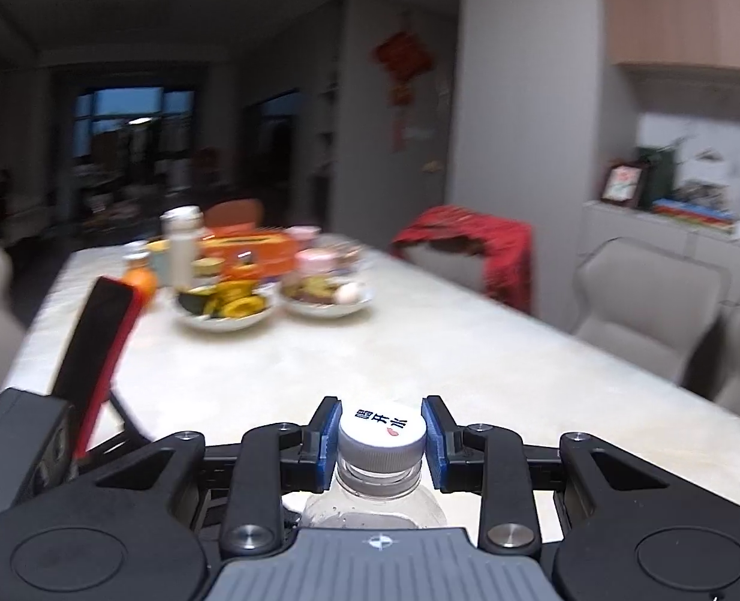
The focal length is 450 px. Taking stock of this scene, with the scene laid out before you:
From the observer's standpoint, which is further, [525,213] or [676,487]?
[525,213]

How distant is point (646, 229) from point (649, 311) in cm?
38.3

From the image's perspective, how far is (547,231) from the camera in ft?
4.807

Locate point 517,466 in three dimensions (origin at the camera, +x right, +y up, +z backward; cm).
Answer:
(2.8, -3.2, -7.9)

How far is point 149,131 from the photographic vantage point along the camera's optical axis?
442.7 centimetres

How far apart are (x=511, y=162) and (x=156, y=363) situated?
54.29 inches

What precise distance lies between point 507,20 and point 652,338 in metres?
1.289

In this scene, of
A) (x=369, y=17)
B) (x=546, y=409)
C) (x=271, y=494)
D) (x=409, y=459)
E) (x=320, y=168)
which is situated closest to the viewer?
(x=271, y=494)

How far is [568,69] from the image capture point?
132.7 centimetres

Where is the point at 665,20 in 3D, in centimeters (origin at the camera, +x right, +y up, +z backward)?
(98.9, 95.0, -104.6)

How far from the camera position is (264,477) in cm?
7.7

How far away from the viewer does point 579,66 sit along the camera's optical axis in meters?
1.294

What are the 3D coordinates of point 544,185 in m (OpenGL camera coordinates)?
(0.612, 0.407, -1.459)

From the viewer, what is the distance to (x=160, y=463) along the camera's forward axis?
8.0 centimetres

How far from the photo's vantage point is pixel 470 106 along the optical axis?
5.297 feet

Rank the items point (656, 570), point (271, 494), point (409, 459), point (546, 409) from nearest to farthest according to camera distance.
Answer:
point (656, 570), point (271, 494), point (409, 459), point (546, 409)

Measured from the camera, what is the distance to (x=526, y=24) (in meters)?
1.396

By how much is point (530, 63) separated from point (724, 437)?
1423mm

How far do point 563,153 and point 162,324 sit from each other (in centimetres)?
134.4

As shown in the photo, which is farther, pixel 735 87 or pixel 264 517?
pixel 735 87

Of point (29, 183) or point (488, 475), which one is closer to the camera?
point (488, 475)

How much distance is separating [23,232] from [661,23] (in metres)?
4.969

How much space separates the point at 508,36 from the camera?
145.4 cm
